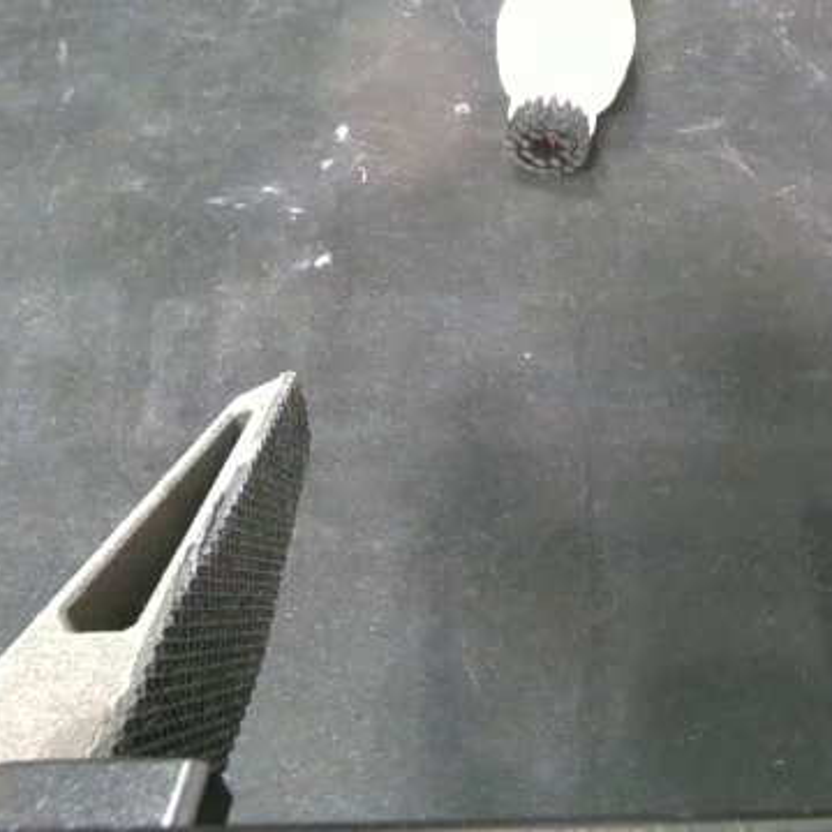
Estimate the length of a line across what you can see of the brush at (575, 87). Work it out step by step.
Physical span ≈ 3.7 cm
Opposite edges: (502, 87), (620, 87)
Span in pixels = 620 − 502 = 118 px
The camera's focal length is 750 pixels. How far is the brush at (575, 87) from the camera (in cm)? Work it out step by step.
Depth = focal length × physical span ÷ span in pixels = 750 × 3.7 ÷ 118 = 23.5 cm
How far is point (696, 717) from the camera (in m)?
0.18
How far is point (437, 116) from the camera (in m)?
0.25
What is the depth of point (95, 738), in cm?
6.6
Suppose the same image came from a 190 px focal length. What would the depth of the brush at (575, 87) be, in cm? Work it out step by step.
Depth = focal length × physical span ÷ span in pixels = 190 × 3.7 ÷ 118 = 6.0 cm
